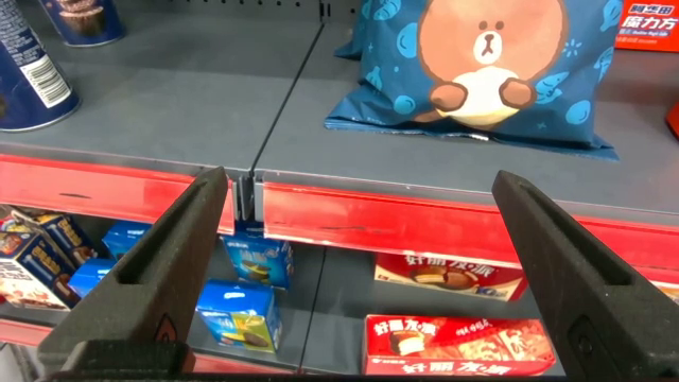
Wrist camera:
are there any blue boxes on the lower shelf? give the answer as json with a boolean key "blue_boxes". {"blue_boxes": true}
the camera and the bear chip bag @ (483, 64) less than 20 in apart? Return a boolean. True
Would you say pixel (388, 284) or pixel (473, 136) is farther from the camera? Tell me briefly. Pixel (388, 284), I'd say.
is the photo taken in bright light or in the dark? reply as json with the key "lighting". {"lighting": "bright"}
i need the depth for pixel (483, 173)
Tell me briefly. I'd estimate 9.3 in.
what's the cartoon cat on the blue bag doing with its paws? it's actually a cartoon bear, not a cat, and it's holding its paws in front of its belly.
